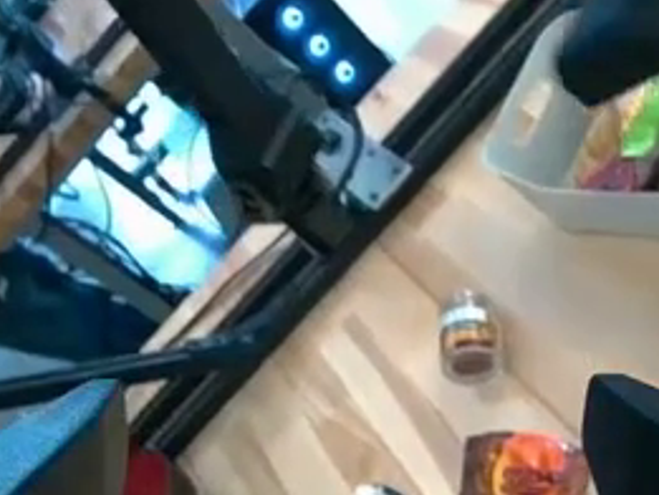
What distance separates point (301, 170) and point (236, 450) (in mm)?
246

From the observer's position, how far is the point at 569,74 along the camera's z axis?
31.0 cm

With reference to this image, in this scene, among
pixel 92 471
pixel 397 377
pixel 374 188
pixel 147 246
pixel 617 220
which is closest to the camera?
pixel 92 471

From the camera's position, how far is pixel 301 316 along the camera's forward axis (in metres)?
0.743

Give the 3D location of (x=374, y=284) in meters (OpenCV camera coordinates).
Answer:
(0.038, 0.032, 0.706)

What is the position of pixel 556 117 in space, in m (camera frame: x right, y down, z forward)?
(0.163, -0.093, 0.604)

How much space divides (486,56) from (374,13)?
2.323 m

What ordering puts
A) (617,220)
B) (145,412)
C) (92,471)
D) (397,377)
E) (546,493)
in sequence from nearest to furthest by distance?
1. (92,471)
2. (546,493)
3. (617,220)
4. (397,377)
5. (145,412)

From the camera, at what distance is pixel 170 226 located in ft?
9.374

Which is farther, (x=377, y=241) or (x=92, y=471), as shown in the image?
(x=377, y=241)

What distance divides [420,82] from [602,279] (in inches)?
13.02

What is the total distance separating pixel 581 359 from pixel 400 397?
5.61 inches

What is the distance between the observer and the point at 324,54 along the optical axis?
2.520m

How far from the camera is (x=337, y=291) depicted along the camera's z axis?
73.5cm

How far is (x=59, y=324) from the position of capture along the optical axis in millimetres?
2008

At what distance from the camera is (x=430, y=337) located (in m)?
0.625

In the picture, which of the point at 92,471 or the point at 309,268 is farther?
the point at 309,268

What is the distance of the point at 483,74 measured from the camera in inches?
29.75

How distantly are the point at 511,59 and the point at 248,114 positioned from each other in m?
0.259

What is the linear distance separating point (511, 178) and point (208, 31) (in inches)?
9.12

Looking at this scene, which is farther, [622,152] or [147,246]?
[147,246]

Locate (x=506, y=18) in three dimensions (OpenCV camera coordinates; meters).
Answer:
(0.162, -0.210, 0.774)

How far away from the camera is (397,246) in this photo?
715 mm
